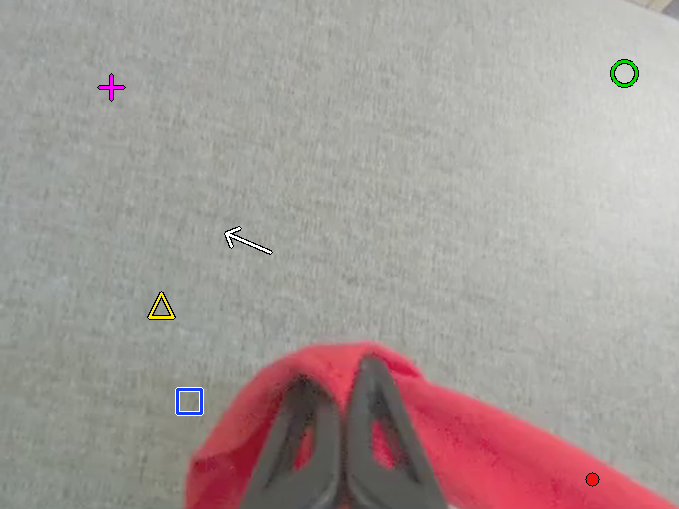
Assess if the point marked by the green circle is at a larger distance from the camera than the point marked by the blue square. yes
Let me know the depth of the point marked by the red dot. 6.5 inches
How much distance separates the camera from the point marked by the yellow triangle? 6.9 inches
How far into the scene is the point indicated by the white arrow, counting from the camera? 7.5 inches
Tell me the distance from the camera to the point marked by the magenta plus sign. 7.8 inches
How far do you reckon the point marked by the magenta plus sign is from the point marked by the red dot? 6.4 inches
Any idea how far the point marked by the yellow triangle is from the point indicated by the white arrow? 1.1 inches
